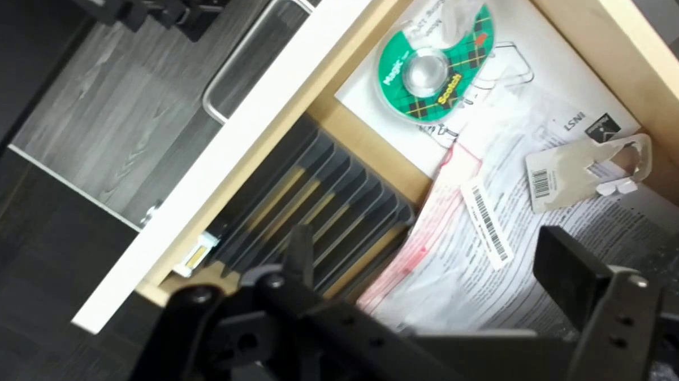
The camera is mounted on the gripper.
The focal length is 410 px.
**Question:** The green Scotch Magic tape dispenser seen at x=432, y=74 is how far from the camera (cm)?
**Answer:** 30.3

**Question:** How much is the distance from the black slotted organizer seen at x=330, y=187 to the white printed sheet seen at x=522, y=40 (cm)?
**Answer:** 18.7

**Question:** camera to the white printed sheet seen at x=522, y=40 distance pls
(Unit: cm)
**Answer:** 31.6

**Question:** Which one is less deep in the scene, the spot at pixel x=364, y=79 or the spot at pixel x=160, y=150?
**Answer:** spot at pixel x=364, y=79

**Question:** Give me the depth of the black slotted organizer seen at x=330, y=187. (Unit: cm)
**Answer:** 34.5

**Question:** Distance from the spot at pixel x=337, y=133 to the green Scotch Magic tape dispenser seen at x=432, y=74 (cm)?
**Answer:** 8.6

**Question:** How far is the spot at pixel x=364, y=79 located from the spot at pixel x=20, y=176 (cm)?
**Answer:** 108.0

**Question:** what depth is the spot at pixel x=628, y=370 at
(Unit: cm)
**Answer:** 7.4

